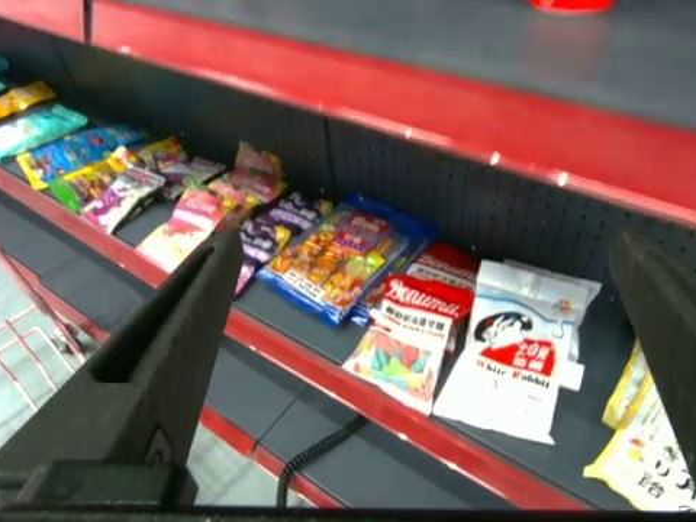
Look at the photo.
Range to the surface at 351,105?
About 297 mm.
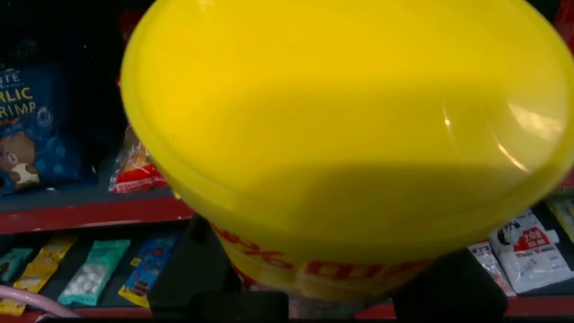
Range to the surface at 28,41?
About 548 mm.
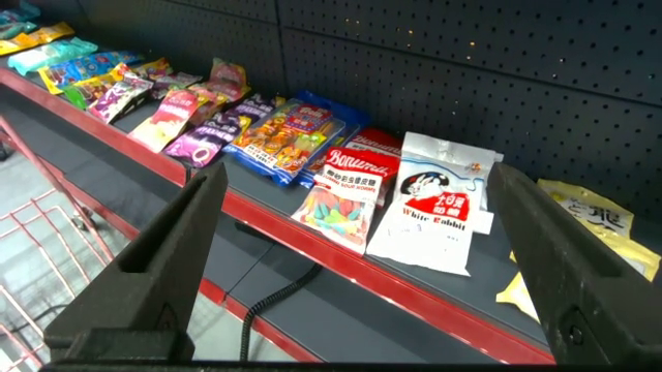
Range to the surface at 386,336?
About 777 mm.
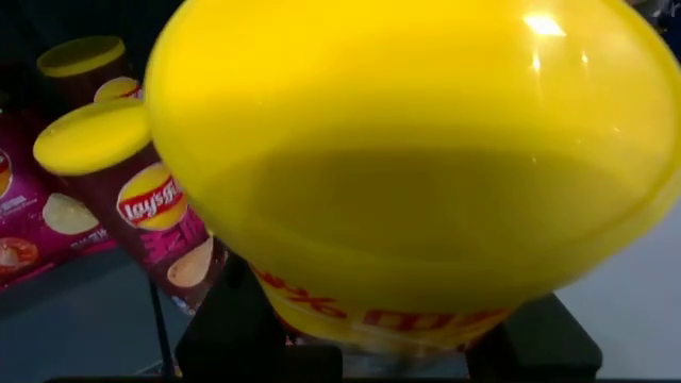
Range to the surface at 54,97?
About 349 mm.
